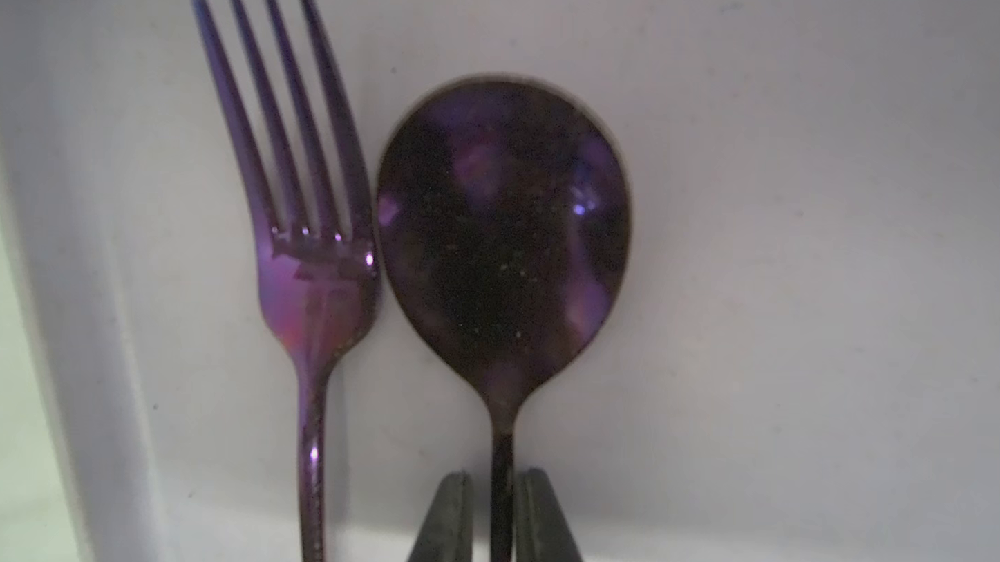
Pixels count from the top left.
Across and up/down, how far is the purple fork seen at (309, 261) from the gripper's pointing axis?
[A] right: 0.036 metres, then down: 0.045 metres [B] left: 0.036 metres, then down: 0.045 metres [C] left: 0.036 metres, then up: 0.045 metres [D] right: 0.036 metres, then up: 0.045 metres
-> C
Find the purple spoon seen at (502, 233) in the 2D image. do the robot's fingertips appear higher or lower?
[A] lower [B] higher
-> A
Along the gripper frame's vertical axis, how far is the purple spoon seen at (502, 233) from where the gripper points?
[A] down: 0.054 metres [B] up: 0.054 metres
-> B
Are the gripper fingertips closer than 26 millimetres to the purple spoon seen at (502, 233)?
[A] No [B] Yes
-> A
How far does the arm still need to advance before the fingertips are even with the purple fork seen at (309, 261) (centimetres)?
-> 1.1 centimetres
